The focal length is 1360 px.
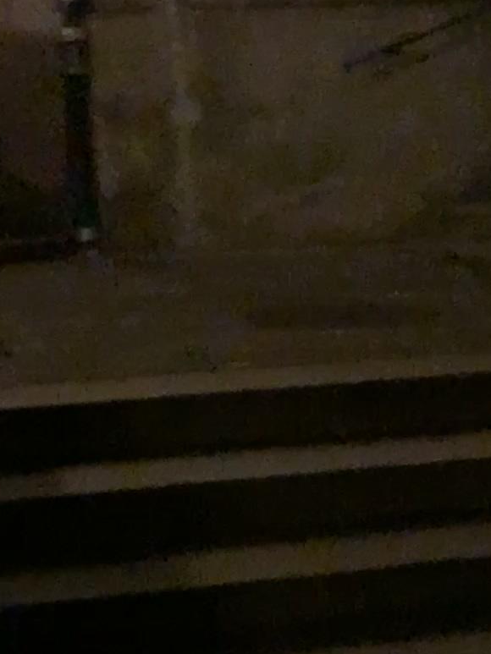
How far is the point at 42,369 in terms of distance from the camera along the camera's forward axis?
402 cm

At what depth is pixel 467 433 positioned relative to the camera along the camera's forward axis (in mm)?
3513

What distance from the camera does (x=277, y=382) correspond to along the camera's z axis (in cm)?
368

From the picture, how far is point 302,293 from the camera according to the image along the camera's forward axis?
495 centimetres

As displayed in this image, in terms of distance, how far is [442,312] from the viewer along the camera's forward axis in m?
4.58

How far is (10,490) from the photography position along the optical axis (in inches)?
129

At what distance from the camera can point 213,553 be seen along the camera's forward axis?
3.13m
